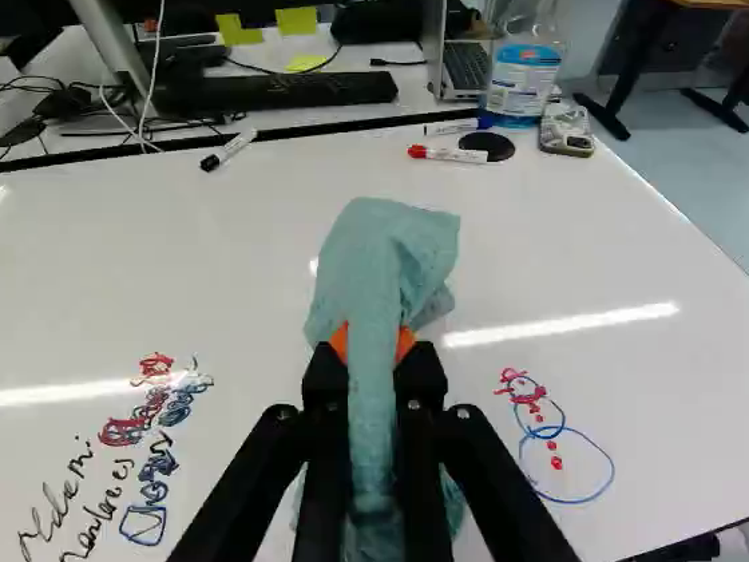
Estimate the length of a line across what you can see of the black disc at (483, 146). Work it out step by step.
True size ≈ 8.8 cm
Endpoints: (459, 146), (514, 146)
Size in the image = 514 - 459 = 55 px
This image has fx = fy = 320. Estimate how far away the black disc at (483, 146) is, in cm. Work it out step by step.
Depth = focal length * true size / size in the image = 320 * 8.8 / 55 = 51.2 cm
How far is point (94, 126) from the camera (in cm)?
56.2
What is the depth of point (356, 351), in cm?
12.2
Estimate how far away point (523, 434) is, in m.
0.257
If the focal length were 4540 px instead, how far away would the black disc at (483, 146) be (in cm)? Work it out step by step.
Depth = focal length * true size / size in the image = 4540 * 8.8 / 55 = 726.4 cm
